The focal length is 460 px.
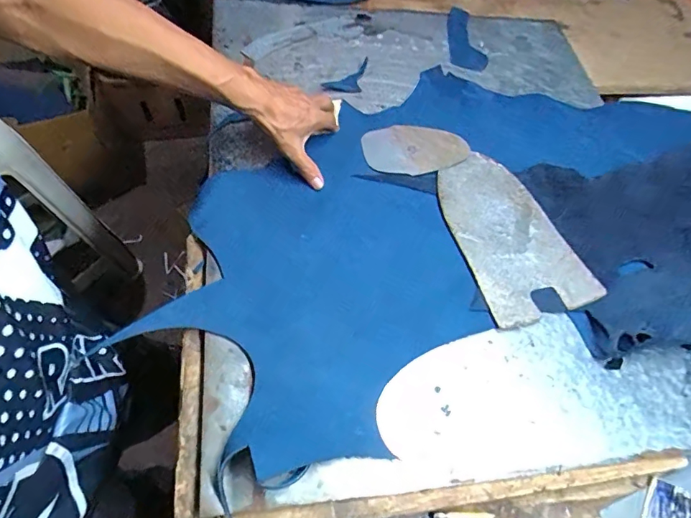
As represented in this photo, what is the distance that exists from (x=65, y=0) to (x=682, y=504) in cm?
72.8

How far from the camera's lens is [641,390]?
1.673 feet

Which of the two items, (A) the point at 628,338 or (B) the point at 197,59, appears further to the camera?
(A) the point at 628,338

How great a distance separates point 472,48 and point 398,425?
656 mm

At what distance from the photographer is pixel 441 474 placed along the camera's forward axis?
0.428 meters

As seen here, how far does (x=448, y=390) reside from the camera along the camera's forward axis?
476 mm

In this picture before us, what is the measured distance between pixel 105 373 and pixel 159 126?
1.416 m

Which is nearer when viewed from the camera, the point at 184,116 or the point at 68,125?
the point at 68,125

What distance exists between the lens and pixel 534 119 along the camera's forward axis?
76.9 centimetres

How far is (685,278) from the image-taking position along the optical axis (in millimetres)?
560

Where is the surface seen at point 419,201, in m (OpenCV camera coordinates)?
(0.095, -0.074, 0.593)

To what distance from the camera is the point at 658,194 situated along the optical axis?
629mm

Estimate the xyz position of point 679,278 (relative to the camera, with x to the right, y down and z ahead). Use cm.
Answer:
(40.4, 2.4, 56.2)

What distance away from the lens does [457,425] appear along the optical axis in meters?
0.460

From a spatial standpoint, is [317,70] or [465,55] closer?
[317,70]

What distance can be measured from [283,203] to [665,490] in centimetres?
51.5

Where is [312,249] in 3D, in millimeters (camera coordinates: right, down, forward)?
(-40, -12, 554)

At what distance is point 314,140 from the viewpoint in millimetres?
636

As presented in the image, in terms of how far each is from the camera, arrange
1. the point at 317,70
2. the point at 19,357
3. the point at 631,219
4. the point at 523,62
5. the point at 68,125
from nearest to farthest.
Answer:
the point at 19,357
the point at 631,219
the point at 317,70
the point at 523,62
the point at 68,125

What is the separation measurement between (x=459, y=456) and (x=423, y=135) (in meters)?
0.422

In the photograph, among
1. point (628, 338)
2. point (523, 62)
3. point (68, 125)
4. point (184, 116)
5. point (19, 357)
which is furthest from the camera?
point (184, 116)

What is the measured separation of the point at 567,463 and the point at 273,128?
465 millimetres

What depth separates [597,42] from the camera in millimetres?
824
